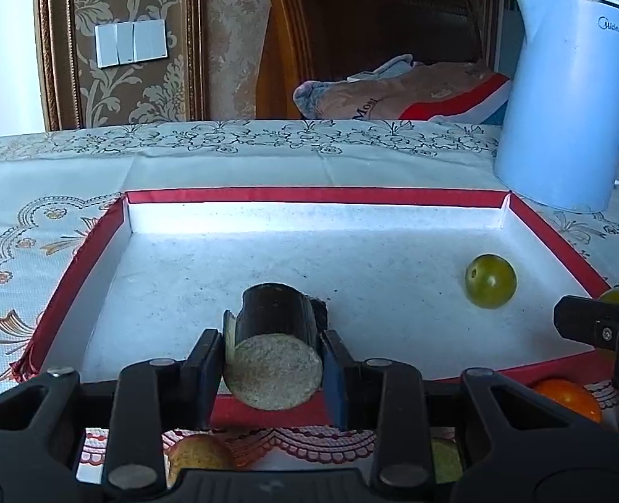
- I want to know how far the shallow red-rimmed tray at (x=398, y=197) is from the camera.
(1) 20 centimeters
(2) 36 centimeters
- 2
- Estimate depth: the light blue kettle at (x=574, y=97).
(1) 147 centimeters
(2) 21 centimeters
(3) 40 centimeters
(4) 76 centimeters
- 3
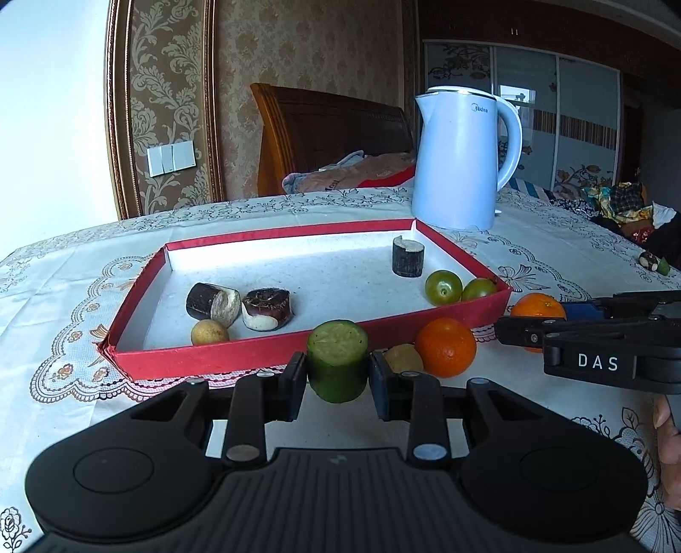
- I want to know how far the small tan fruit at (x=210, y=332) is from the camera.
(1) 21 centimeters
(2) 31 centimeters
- 1
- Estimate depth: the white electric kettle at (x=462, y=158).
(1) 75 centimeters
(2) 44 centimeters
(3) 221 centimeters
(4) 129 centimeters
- 2
